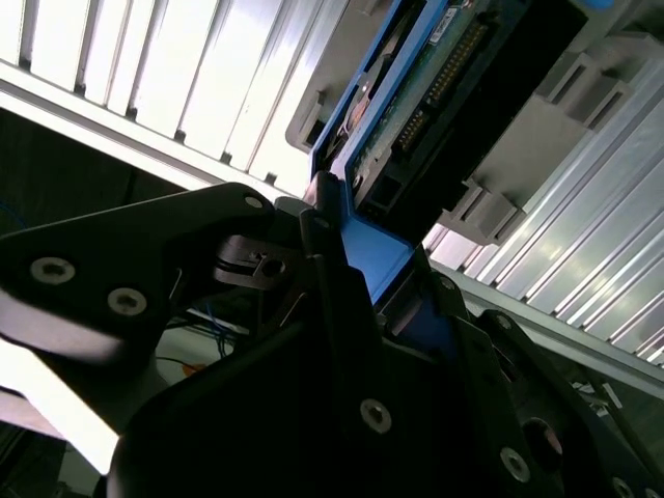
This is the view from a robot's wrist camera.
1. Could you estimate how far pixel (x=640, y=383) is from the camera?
about 47.1 centimeters
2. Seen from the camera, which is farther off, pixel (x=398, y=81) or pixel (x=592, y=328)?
pixel (x=592, y=328)
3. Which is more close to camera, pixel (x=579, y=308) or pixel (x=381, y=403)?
pixel (x=381, y=403)
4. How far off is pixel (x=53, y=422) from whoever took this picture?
about 7.0 centimeters
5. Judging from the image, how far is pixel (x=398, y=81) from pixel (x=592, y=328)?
about 41.4 centimeters
